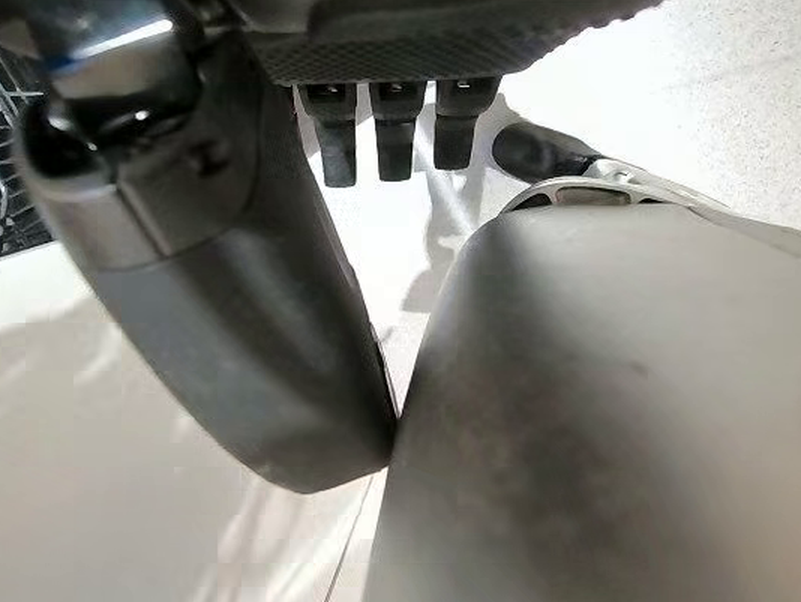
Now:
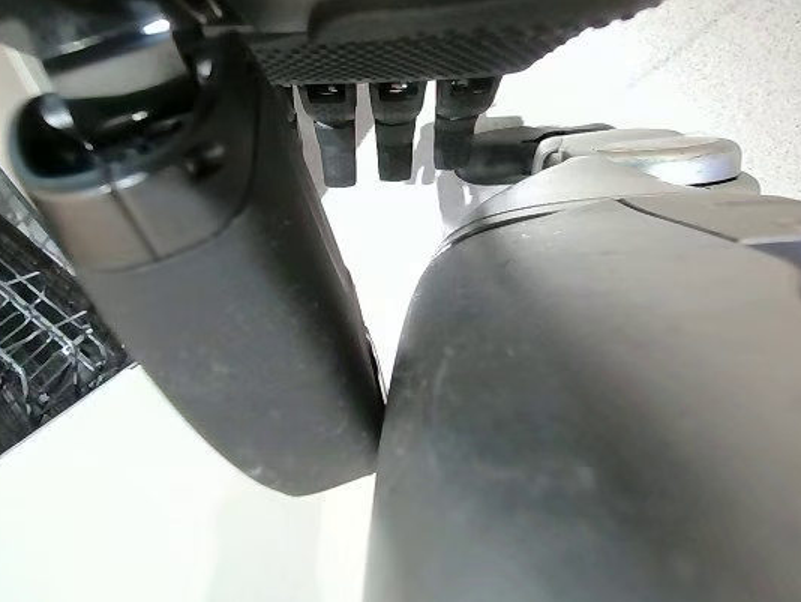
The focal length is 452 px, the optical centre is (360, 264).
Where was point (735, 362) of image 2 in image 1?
out of view
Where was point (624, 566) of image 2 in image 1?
out of view
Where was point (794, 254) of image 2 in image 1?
out of view
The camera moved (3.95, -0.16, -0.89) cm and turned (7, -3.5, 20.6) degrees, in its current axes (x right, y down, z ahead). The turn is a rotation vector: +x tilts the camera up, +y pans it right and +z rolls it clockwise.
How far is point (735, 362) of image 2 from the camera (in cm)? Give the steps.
Match in image 1: out of view, so can't triangulate
Estimated depth ≈ 5.7 cm
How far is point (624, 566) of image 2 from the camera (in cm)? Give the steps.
Match in image 1: out of view, so can't triangulate
Estimated depth ≈ 4.3 cm
